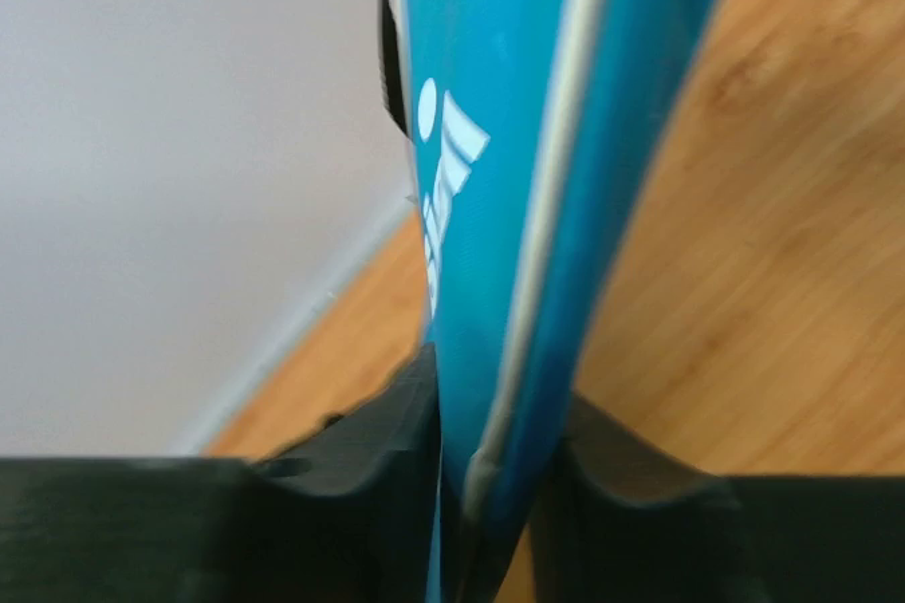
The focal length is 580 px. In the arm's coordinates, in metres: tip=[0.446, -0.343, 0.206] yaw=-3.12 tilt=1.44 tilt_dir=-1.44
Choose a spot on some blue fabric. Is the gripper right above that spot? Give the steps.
Blue fabric: at (499, 228)
Spot straight below the gripper: (717, 472)
Offset right in the picture ≈ 0.051 m (as if seen from straight overhead; perspective puts the point's pixel left of the landing spot)
Offset up in the picture ≈ -0.016 m (as if seen from straight overhead; perspective puts the point's pixel above the landing spot)
Picture right, in the arm's axes = (cos(yaw), sin(yaw)) = (cos(-3.12), sin(-3.12)) = (-1.000, -0.022)
Picture up, in the arm's axes = (-sin(yaw), cos(yaw)) = (0.022, -1.000)
Move = offset right · picture right + offset up · picture up = 0.051 · (-1.000, -0.022) + (-0.016) · (0.022, -1.000) = (-0.051, 0.015) m
Target = tip + move = (0.446, -0.343) + (-0.051, 0.015) = (0.395, -0.328) m
Length of the move = √((-0.051)² + 0.015²) = 0.053 m
Lined up (within 0.02 m)? 0.053 ≥ 0.02, so no
